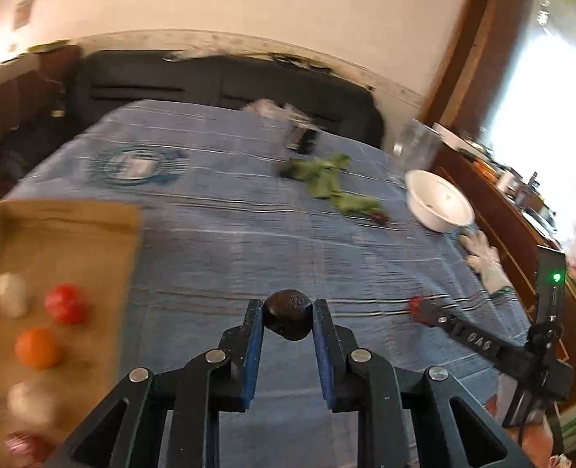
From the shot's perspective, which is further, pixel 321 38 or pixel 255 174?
pixel 321 38

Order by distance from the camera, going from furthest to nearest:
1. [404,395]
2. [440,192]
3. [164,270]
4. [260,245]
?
[440,192], [260,245], [164,270], [404,395]

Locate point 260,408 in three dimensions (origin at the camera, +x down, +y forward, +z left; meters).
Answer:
(0.123, 0.150, 0.019)

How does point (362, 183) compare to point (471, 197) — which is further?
point (471, 197)

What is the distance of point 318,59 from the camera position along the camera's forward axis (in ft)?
3.962

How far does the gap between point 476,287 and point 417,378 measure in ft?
1.147

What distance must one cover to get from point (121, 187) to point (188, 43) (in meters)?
1.352

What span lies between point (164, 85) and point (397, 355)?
1.391 m

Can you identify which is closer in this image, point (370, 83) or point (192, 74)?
point (192, 74)

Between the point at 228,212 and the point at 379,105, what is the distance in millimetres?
1457

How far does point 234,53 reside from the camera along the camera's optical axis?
112.2cm

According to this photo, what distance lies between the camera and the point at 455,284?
31.0cm

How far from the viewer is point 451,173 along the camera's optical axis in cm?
90.9

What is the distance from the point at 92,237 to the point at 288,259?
0.206 metres

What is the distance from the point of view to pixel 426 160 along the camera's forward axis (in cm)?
49.1

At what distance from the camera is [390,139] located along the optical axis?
1.486 m

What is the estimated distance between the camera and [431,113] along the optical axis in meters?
1.118

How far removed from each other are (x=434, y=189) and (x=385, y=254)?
0.253 m

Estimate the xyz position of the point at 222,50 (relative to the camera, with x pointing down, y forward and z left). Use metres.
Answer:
(-0.954, 1.051, 0.339)

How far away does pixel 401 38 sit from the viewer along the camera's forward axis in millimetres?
1108

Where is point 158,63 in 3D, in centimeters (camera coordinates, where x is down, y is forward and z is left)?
(-87.6, 96.9, 65.9)

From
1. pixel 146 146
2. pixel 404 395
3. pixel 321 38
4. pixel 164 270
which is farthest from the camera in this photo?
pixel 321 38

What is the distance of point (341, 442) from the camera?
14.0 centimetres
